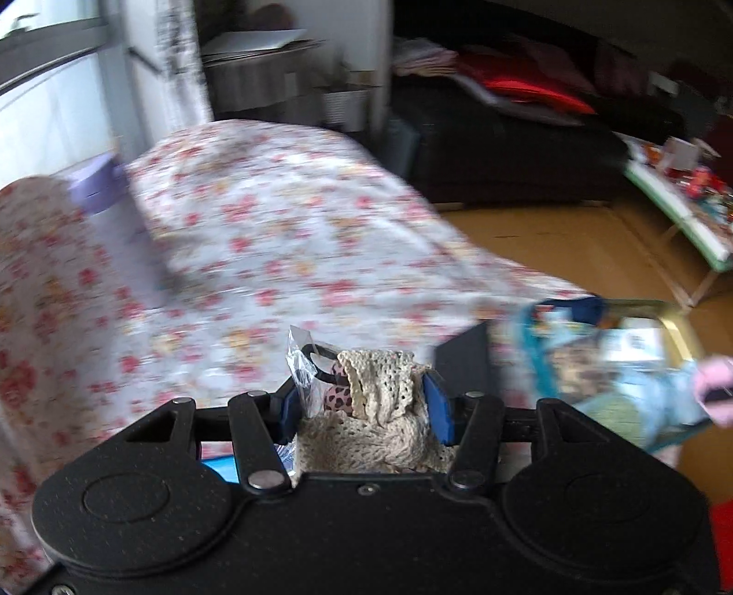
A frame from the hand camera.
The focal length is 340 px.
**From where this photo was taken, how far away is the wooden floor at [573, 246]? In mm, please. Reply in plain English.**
Roughly 1050 mm from the viewpoint.

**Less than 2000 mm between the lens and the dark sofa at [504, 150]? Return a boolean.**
True

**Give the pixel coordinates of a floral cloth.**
[255, 228]

